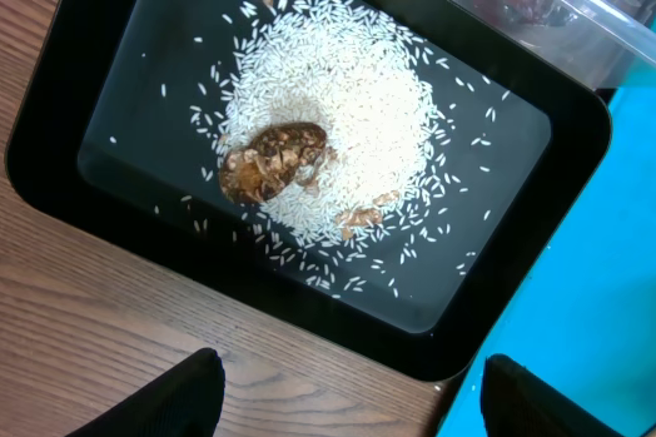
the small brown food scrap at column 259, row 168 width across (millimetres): 30
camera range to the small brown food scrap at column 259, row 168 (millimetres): 221
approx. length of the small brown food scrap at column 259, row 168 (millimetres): 66
